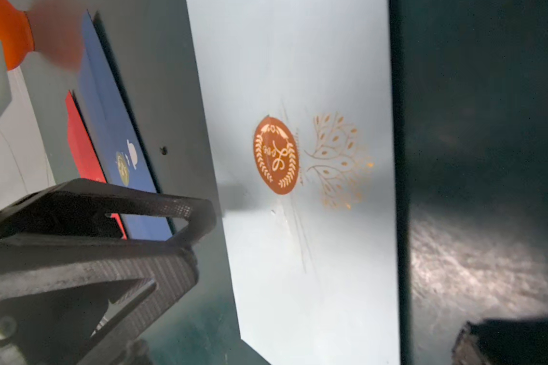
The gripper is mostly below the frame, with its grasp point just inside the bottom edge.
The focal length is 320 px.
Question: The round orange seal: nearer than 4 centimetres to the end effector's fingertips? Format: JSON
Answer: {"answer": false}

